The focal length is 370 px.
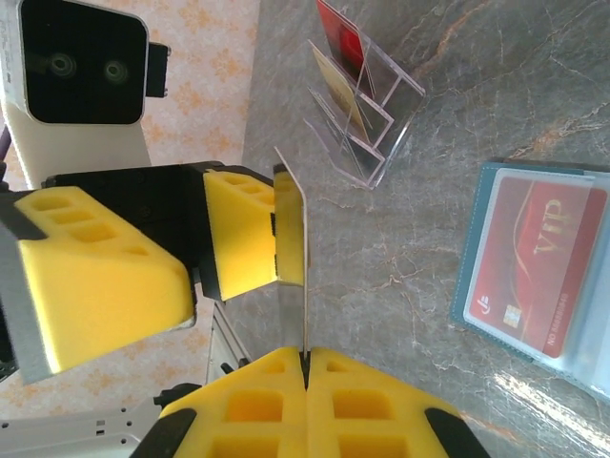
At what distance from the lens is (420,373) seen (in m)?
0.274

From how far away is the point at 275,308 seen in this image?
517 millimetres

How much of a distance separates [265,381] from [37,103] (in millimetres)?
130

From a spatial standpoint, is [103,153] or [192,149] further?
[192,149]

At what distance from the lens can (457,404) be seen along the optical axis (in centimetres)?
24.4

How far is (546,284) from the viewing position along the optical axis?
0.189m

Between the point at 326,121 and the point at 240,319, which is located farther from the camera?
the point at 240,319

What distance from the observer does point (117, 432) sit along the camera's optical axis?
0.407 metres

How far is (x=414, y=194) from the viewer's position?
28.9 centimetres

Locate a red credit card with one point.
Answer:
(538, 262)

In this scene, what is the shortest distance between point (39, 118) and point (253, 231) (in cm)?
8.8

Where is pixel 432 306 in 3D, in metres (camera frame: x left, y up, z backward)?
(-0.089, -0.058, -0.267)

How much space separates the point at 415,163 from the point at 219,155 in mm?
505

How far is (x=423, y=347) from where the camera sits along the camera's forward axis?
0.897 feet

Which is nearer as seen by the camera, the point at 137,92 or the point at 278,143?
the point at 137,92

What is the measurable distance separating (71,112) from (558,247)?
0.740 ft

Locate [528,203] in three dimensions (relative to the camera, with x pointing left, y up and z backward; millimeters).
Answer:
(-119, 12, -200)

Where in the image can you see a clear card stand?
[360,105]

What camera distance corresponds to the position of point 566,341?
0.590 feet
